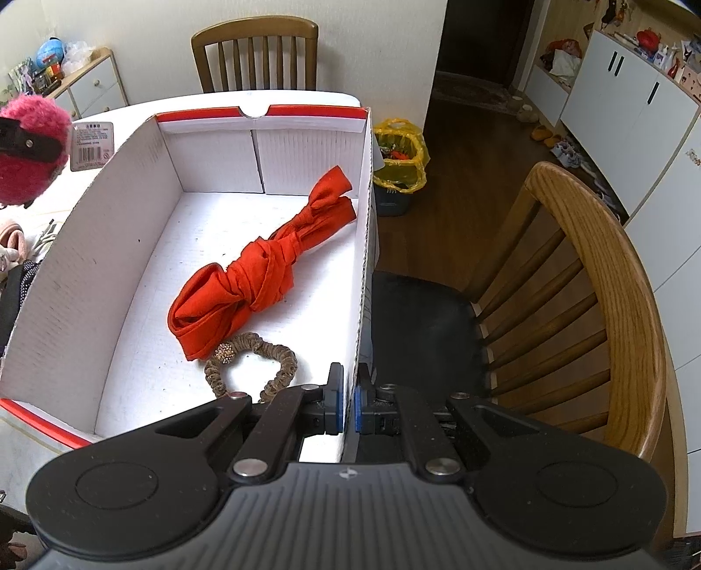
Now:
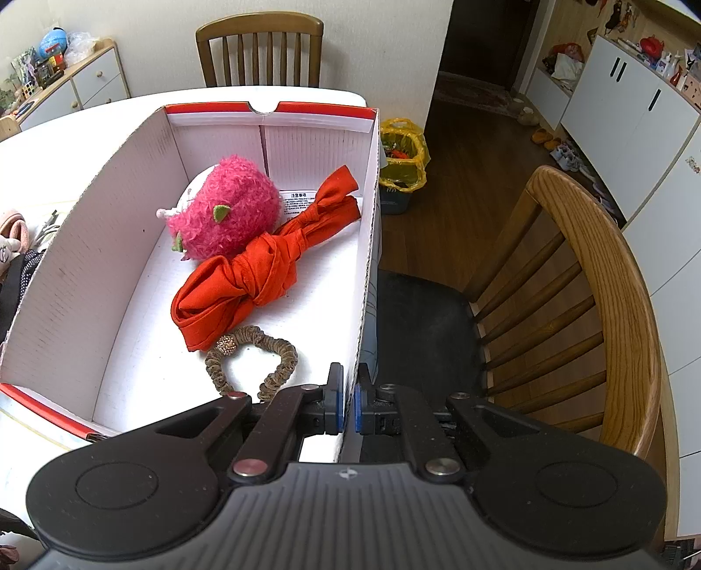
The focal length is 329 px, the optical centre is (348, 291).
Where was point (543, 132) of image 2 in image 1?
[542, 129]
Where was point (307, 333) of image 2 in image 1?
[306, 338]
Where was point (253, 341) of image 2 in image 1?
[251, 348]
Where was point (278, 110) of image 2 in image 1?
[269, 113]
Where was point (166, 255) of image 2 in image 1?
[162, 265]
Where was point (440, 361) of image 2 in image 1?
[442, 362]
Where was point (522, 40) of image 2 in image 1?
[517, 37]
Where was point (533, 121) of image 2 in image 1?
[532, 118]
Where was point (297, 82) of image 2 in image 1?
[293, 85]
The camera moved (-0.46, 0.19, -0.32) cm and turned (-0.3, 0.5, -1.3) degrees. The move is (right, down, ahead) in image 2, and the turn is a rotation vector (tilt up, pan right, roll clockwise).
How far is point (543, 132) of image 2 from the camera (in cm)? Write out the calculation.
Same point in image 1: (542, 129)
Lens distortion: too large to triangulate
Depth by eye ≈ 186.3 cm
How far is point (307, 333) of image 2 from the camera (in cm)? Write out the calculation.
Same point in image 1: (306, 338)
Lens distortion: small
Without the rotation = (306, 338) rotated by (0.3, -0.5, 1.3) degrees = (302, 335)
Shift in x = 302 - 307 = -5 px, too small to triangulate
Depth by eye ≈ 25.2 cm
